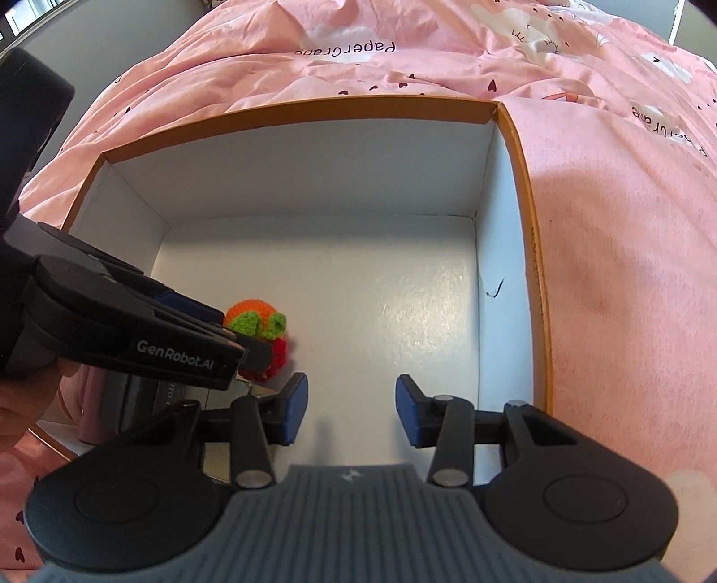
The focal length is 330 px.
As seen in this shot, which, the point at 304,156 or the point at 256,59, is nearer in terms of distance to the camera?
the point at 304,156

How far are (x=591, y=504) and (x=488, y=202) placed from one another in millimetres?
195

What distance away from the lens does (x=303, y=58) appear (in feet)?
1.404

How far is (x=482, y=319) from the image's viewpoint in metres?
0.215

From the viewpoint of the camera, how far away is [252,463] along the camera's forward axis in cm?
6.0

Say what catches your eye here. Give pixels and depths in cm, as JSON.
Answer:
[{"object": "pink bedcover", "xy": [628, 224], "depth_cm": 13.9}, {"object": "toy", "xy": [253, 321], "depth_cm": 19.5}]

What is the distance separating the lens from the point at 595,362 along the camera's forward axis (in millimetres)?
130

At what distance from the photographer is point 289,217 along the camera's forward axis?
0.278 meters

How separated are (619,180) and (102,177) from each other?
1.224 feet

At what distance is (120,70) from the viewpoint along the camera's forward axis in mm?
1004

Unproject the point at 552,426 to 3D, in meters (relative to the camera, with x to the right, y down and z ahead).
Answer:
(0.050, 0.031, 0.069)

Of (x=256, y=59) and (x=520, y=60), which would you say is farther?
(x=256, y=59)

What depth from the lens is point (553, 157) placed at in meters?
0.177

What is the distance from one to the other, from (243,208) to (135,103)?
35.5 cm

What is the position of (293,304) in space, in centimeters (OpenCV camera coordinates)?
(-4.4, 0.2, 24.9)

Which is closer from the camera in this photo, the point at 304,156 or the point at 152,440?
the point at 152,440

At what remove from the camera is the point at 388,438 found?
203 millimetres

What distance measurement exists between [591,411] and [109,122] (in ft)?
2.126
